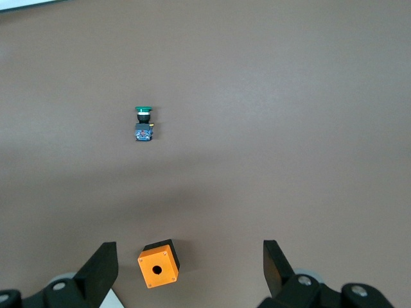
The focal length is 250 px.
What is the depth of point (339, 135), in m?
0.59
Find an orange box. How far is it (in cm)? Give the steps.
Location: (157, 264)
Edge pixels: (152, 244), (163, 284)
Size in the image = √((163 - 152)² + (284 - 244)²) = 41 px
True size ≈ 9.7 cm
Distance = focal length × true size / size in the image = 250 × 9.7 / 41 = 59.1 cm
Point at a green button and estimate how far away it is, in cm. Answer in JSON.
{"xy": [143, 124], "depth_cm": 56.7}
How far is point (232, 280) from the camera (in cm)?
64.3
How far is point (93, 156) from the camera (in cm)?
61.0
